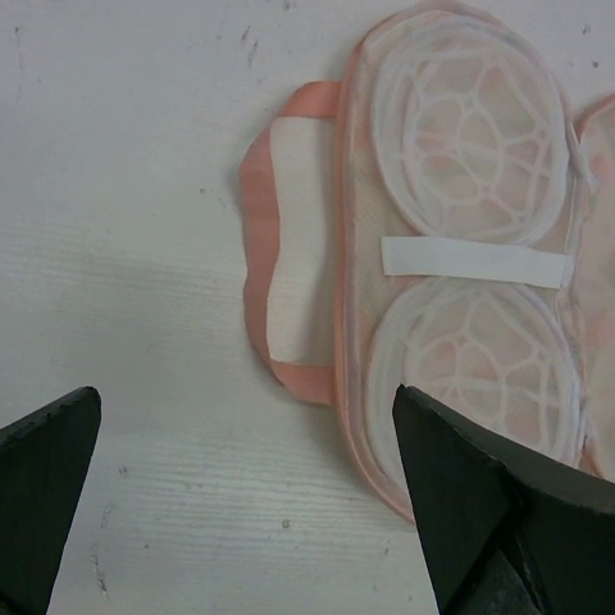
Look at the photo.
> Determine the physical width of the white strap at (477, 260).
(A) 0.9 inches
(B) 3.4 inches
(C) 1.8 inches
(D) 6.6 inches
(A)
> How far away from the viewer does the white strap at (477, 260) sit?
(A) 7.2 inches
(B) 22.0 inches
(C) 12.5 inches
(C)
